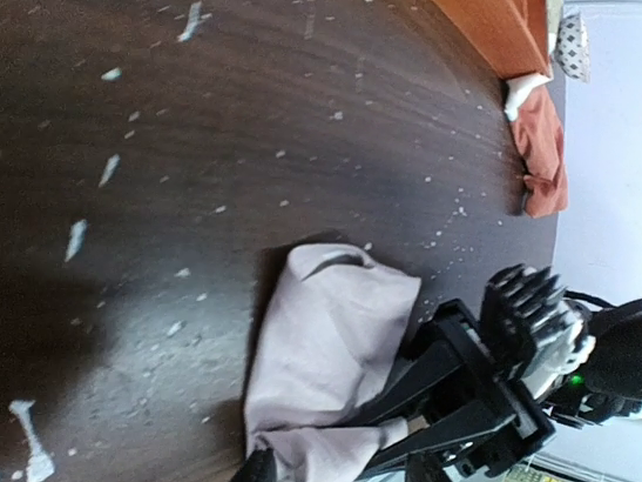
**Estimate the depth separation of point (627, 312) relative to point (582, 355). Tell me briefly.**
Depth-wise, point (627, 312) exceeds point (582, 355) by 0.032 m.

**Would you say point (545, 453) or point (155, 416) is farther from the camera? Use a full sentence.**
Of point (545, 453) and point (155, 416), the one sitting further away is point (545, 453).

**Give an estimate of the distance between point (380, 176) and point (545, 453). Tell me briefly.**
The Euclidean distance from point (380, 176) to point (545, 453) measures 0.809 m.

**Say the depth of point (134, 17). Tell me briefly.**
The photo places point (134, 17) at a depth of 0.103 m.

**distance camera point (380, 176)
Use a full sentence.**
From where the picture was taken, point (380, 176) is about 0.207 m away.

**What's the distance to point (272, 7) from the camera position? Tell me briefly.**
Point (272, 7) appears at a camera distance of 0.141 m.

**How far from point (155, 416) is point (582, 355)? Use a full sentence.**
A straight line from point (582, 355) to point (155, 416) would be 0.180 m long.

**need distance point (272, 7) to point (134, 17)
Tell me briefly.**
Between point (272, 7) and point (134, 17), the distance is 0.059 m.

